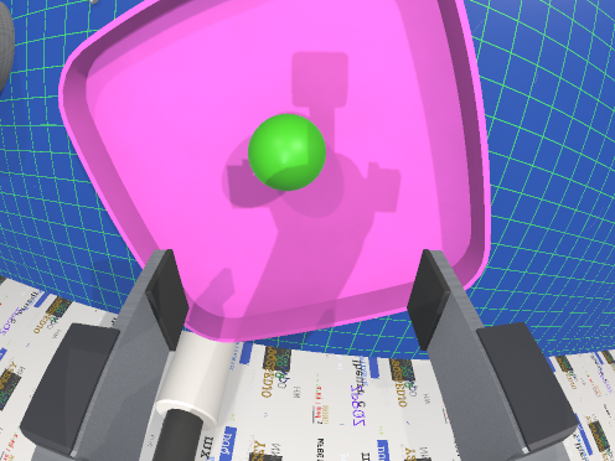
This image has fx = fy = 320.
What's the range from the camera to the tray located at (326, 65) in centimeters? Number only.

16.5

Depth-wise, the spot at (518, 274) or the spot at (268, 79): which comes first?

spot at (268, 79)

Which is farther from the spot the photo was taken from, the spot at (237, 426) or the spot at (77, 107)?

spot at (237, 426)

depth of the ball located at (287, 153)
(Unit: centimeters) Number only.

15.1

How far away from the viewer does the spot at (575, 196) sit in centimeters? Number only.

19.9

camera to the spot at (247, 414) distance pls
(Unit: centimeters) Number only.

42.5

Depth reading at the spot at (525, 295) in centimeters? Number only.

25.4

Could you work out the distance between the tray located at (326, 65) and the ball located at (287, 153) in centimeters? Number only.

6.2

